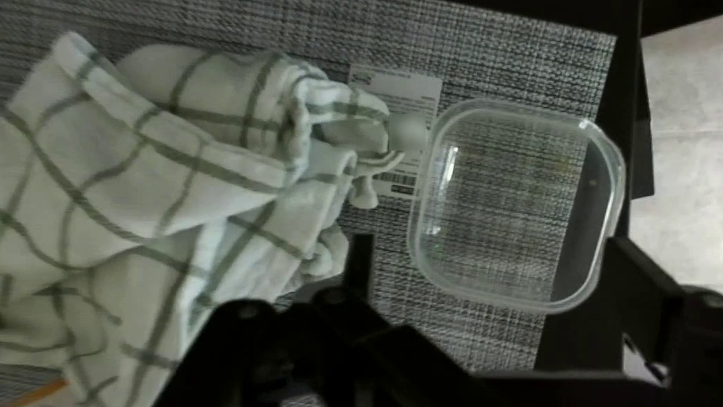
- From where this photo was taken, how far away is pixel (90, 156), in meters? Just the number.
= 0.211
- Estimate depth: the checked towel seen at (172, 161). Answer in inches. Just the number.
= 8.0
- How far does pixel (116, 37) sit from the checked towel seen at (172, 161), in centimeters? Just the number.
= 9.3
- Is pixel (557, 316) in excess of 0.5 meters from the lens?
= no
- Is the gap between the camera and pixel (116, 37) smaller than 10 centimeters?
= no
